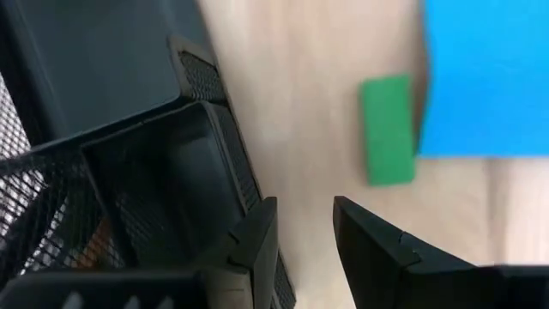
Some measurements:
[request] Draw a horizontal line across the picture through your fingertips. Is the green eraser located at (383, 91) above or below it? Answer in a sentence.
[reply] The green eraser located at (383, 91) appears above the fingertips in the picture.
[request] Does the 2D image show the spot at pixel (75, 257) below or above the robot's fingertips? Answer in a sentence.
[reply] The spot at pixel (75, 257) appears below the robot's fingertips in the 2D image.
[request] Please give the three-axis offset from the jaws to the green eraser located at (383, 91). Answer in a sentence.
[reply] The green eraser is 3.6 centimetres to the right, 4.1 centimetres up and 2.4 centimetres forward.
